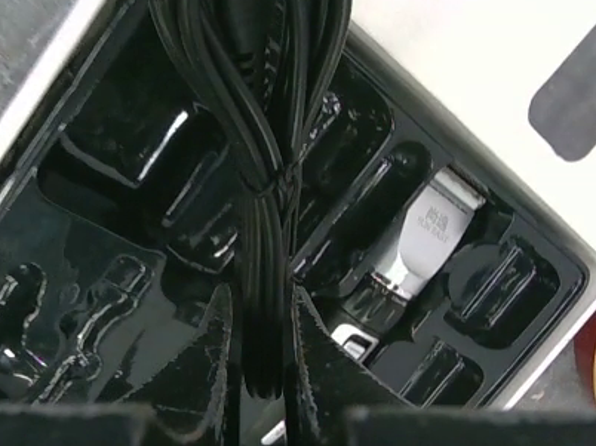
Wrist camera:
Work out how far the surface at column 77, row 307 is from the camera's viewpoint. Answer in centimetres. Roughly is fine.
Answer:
20
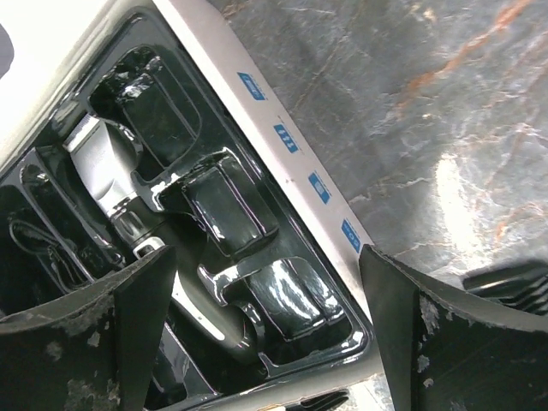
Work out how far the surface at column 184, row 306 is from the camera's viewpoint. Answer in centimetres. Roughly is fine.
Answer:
18
